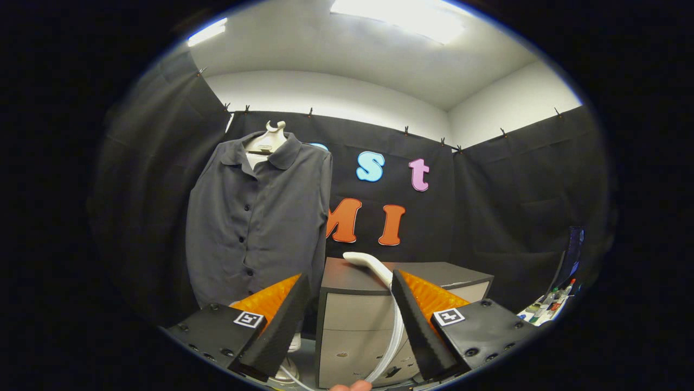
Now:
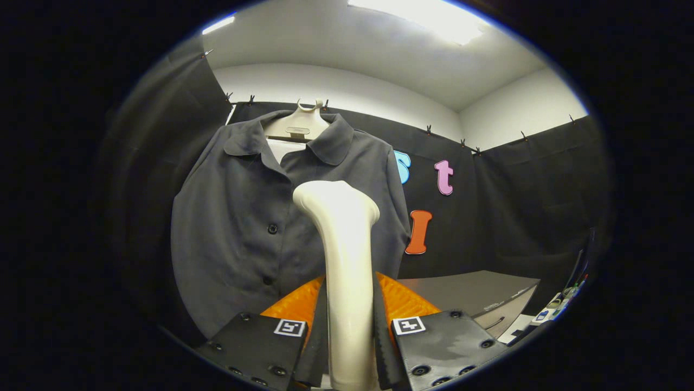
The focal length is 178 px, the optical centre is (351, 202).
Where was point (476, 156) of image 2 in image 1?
[457, 154]
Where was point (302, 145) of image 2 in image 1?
[266, 157]
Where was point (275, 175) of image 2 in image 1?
[250, 176]
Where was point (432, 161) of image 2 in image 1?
[407, 159]
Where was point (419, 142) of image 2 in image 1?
[395, 142]
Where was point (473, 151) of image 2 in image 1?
[453, 149]
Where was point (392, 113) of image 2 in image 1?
[378, 116]
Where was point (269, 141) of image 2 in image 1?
[247, 155]
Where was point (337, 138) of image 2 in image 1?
[287, 151]
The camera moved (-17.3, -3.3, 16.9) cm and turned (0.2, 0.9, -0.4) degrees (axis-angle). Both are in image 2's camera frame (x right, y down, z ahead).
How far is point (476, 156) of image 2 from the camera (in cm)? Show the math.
Same point in image 1: (457, 154)
Lens distortion: too large to triangulate
Estimated depth ≈ 138.9 cm
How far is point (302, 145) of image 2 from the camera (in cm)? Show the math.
Same point in image 1: (266, 157)
Lens distortion: too large to triangulate
Estimated depth ≈ 32.5 cm
